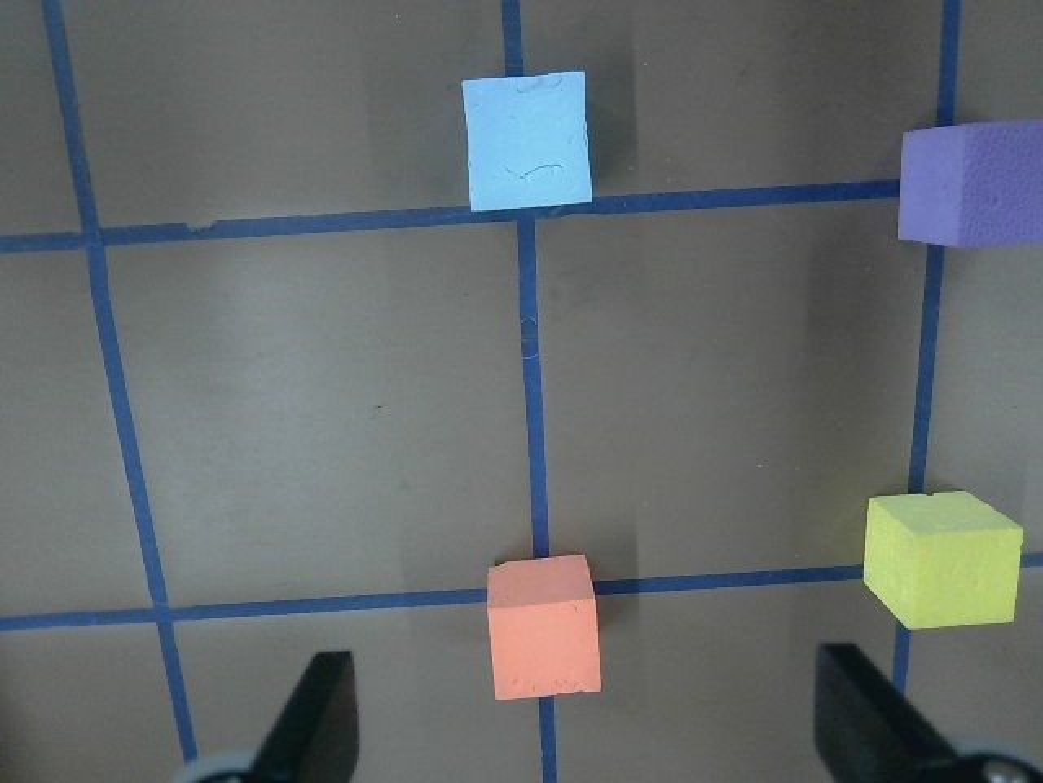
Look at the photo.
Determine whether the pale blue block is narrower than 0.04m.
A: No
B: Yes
A
